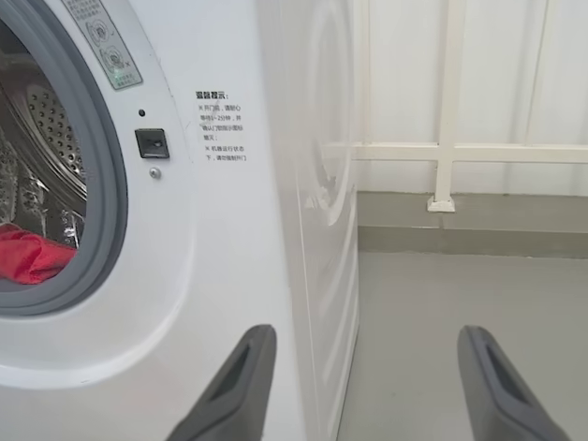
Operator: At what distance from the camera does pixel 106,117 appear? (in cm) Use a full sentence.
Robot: The range from the camera to pixel 106,117 is 37.1 cm.
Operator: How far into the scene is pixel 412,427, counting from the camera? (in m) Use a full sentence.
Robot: From the lens, pixel 412,427 is about 0.641 m away.
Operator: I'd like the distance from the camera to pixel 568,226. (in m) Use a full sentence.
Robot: In camera coordinates, pixel 568,226 has a depth of 1.094 m.
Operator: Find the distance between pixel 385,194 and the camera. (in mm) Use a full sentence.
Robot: In this image, the depth of pixel 385,194 is roughly 1370 mm.
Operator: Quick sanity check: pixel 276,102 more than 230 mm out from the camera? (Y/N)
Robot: Y
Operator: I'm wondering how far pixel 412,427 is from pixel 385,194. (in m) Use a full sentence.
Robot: The distance of pixel 385,194 from pixel 412,427 is about 0.831 m.
